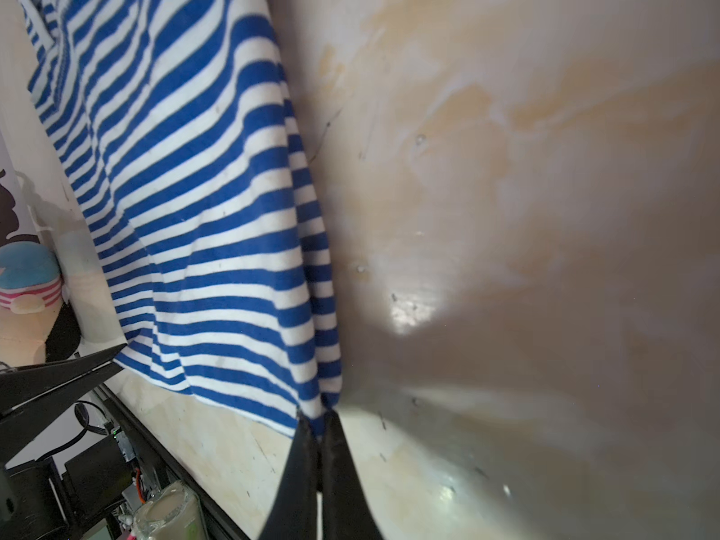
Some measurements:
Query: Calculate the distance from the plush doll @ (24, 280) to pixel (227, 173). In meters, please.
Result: About 0.459 meters.
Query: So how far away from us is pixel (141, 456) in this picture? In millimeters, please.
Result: Around 320 millimeters.
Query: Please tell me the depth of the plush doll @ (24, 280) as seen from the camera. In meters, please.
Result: It's 0.332 meters away.
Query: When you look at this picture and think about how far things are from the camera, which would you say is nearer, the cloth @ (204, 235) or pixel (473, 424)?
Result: Pixel (473, 424) is the nearer one.
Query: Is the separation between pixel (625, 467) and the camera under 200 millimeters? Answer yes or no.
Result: Yes.
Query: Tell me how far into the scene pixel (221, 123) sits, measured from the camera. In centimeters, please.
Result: I'd say 8.4 centimeters.
